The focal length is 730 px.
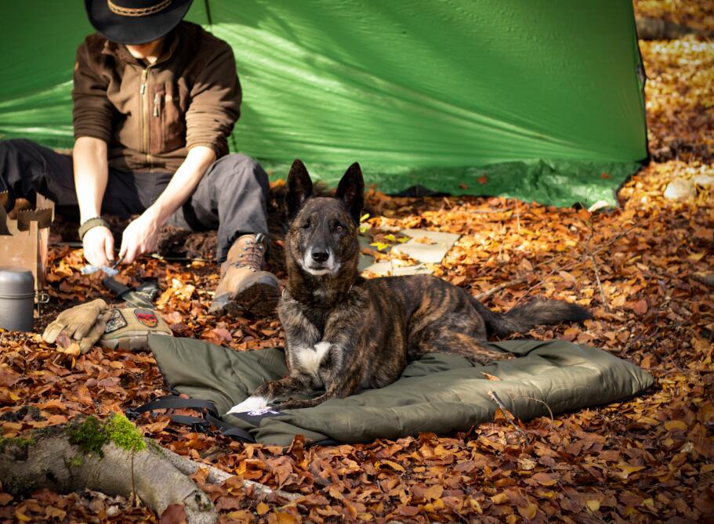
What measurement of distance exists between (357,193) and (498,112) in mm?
3855

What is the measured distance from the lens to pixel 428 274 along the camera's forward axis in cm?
459

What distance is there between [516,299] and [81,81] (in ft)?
11.9

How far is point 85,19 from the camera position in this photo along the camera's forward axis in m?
6.87

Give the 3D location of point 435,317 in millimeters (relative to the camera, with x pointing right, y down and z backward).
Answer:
(469, 333, -4402)

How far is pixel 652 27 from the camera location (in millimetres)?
13672

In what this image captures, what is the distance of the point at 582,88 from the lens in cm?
728

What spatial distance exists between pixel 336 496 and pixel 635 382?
189 centimetres

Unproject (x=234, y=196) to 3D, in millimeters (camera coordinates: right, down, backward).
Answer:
(-868, -467, -5215)

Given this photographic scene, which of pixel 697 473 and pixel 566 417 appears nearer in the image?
pixel 697 473

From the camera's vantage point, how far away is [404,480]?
299 centimetres

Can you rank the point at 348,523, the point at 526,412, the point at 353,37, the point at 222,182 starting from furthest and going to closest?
the point at 353,37 > the point at 222,182 > the point at 526,412 > the point at 348,523

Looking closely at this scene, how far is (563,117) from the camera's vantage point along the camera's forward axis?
744 cm

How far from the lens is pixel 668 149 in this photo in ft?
27.6

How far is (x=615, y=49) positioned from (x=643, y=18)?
7.66 metres

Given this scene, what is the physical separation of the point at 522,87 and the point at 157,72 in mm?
3608

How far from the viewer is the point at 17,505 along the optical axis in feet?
7.97

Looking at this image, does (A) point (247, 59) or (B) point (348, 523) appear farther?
(A) point (247, 59)

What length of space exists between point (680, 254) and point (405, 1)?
10.8 feet

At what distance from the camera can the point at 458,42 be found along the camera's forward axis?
6.95 metres

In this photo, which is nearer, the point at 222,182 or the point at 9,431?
the point at 9,431

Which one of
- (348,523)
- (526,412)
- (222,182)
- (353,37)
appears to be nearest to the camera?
(348,523)

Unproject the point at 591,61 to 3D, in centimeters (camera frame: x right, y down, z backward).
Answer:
(229, -196, -718)
